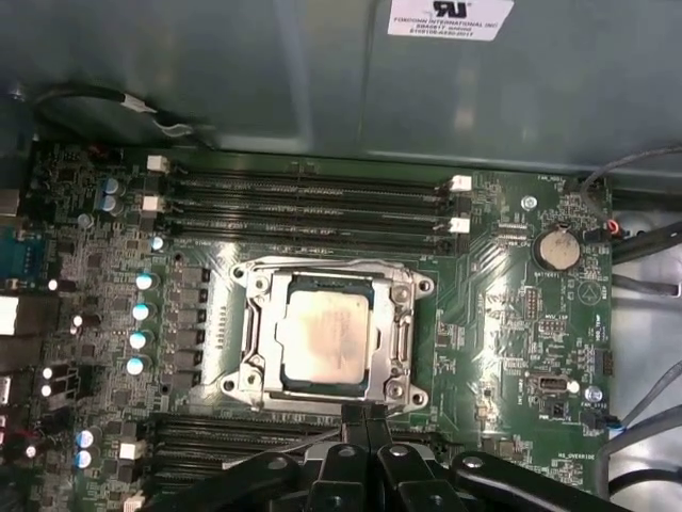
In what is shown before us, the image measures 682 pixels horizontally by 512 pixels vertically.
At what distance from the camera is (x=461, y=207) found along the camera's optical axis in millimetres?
201

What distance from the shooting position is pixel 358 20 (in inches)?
4.51

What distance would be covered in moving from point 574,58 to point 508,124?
1.89 inches

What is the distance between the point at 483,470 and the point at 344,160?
0.158 m

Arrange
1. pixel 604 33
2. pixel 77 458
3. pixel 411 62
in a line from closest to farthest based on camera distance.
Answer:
pixel 604 33 < pixel 411 62 < pixel 77 458

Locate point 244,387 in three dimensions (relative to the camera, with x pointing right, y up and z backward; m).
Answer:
(-0.046, -0.062, -0.205)

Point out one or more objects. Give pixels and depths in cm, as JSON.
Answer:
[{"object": "green motherboard", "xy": [512, 321], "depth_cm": 21.3}, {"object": "cpu cover", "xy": [404, 339], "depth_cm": 20.5}]

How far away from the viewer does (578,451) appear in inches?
8.15

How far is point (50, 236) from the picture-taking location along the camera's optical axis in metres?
0.216

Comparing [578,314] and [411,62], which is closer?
[411,62]

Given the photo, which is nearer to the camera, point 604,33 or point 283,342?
point 604,33

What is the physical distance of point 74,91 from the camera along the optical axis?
162 millimetres

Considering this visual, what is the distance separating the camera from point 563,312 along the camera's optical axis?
0.699 feet

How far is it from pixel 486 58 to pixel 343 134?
79 millimetres

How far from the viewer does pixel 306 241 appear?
0.213 m

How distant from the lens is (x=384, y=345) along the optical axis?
8.04 inches

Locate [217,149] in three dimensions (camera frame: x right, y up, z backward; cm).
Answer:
(-6.3, 5.8, -22.1)

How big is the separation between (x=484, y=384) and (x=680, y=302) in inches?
4.78
